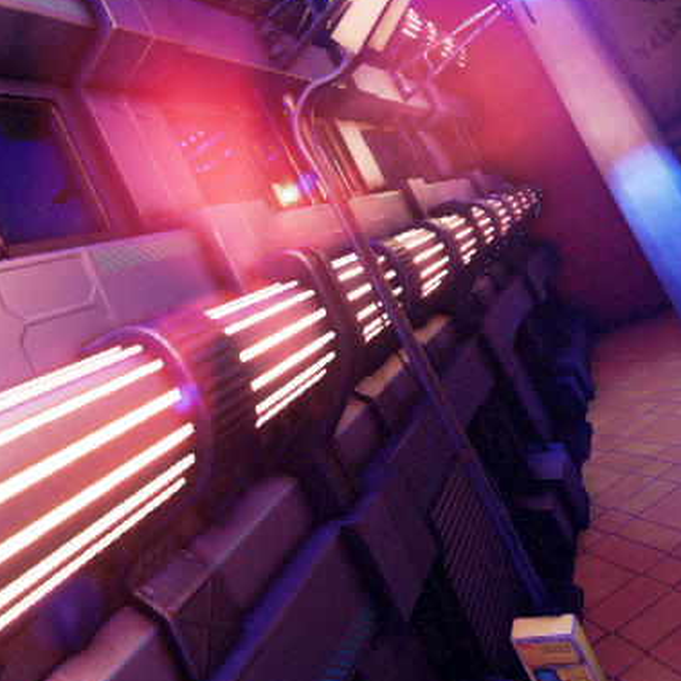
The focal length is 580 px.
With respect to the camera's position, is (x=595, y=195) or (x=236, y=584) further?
(x=595, y=195)

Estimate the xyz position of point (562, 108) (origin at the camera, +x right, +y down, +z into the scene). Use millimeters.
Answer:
(6112, -6578, 16649)

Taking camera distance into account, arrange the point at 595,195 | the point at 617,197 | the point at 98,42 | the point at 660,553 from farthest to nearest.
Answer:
the point at 595,195 > the point at 617,197 > the point at 660,553 > the point at 98,42

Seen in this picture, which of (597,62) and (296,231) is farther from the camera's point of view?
(597,62)

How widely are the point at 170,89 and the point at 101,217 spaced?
5.94ft

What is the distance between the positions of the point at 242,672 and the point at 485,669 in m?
3.81

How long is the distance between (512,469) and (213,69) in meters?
6.86

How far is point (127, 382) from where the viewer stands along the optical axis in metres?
2.36

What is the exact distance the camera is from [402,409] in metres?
6.44

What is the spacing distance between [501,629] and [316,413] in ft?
14.3

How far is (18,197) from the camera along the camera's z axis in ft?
11.9

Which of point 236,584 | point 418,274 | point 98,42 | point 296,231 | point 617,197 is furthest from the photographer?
point 617,197

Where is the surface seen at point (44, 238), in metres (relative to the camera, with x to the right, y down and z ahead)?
(-2.07, -0.71, 3.70)

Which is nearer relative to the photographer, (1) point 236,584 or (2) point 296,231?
(1) point 236,584

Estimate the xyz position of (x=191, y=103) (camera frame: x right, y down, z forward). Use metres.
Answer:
(-1.54, -2.46, 5.58)

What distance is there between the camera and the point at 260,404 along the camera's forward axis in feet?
10.5

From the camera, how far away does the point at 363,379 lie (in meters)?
6.11

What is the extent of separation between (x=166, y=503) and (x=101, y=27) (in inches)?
135

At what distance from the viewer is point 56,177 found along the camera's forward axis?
3.97 m

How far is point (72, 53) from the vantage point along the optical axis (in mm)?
3887

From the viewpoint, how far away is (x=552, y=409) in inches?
502

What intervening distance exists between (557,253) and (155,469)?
1725 centimetres

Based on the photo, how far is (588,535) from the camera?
344 inches
